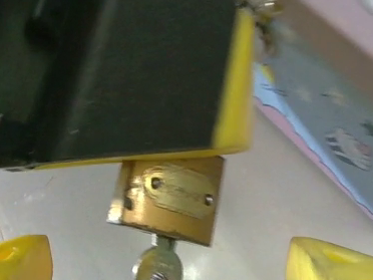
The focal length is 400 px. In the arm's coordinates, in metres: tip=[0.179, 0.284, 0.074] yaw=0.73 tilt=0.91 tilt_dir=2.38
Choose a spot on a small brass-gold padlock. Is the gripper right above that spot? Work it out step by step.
Small brass-gold padlock: pixel (169, 199)
Where the gripper would land: (173, 259)
Gap right in the image ≈ -0.001 m
Gap up in the image ≈ 0.013 m
Image right, in the arm's axes = (cos(yaw), sin(yaw)) = (cos(0.73), sin(0.73)) = (0.745, 0.667)
Image up, in the arm's axes = (-sin(yaw), cos(yaw)) = (-0.667, 0.745)
Move = gap right × image right + gap up × image up = -0.001 × (0.745, 0.667) + 0.013 × (-0.667, 0.745) = (-0.009, 0.009) m
Target = tip + move = (0.179, 0.284) + (-0.009, 0.009) = (0.170, 0.293) m
Distance to move = √((-0.009)² + 0.009²) = 0.013 m
Lined up (within 0.02 m)? 0.013 < 0.02, so yes
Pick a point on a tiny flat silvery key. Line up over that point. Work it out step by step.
Tiny flat silvery key: pixel (159, 278)
Where the gripper would land: (173, 259)
Gap right in the image ≈ -0.005 m
Gap up in the image ≈ -0.005 m
Image right, in the arm's axes = (cos(yaw), sin(yaw)) = (cos(0.73), sin(0.73)) = (0.745, 0.667)
Image up, in the arm's axes = (-sin(yaw), cos(yaw)) = (-0.667, 0.745)
Move = gap right × image right + gap up × image up = -0.005 × (0.745, 0.667) + (-0.005) × (-0.667, 0.745) = (0.000, -0.007) m
Target = tip + move = (0.179, 0.284) + (0.000, -0.007) = (0.179, 0.277) m
Distance to move = √(0.000² + (-0.007)²) = 0.007 m
Lined up to begin with (within 0.02 m)? 0.007 < 0.02, so yes
